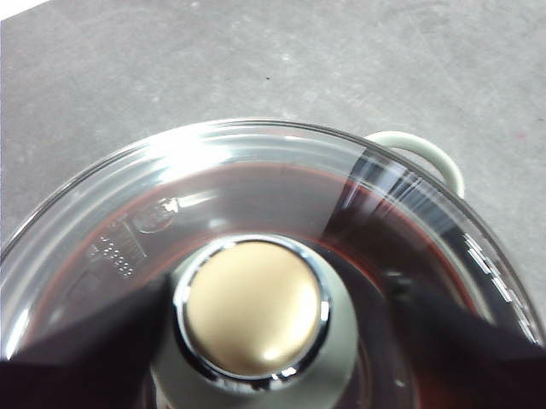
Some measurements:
Lining up with the lid at column 319, row 187 — what's the left/right and up/down move for the gripper in centimeters? Just the number. Positive means right and up.
=> [+2.3, +0.5]
Distance from the jaw tips to the lid at column 319, row 187 along the approach axis in centimeters? Just the number.
=> 9.3
